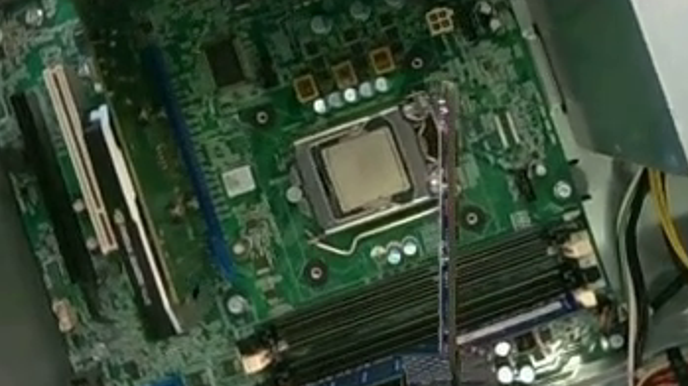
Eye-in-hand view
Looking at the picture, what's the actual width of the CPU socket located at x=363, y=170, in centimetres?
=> ~5.6 cm
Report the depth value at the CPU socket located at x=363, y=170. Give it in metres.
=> ~0.351 m
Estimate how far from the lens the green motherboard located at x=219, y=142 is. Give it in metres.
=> ~0.357 m
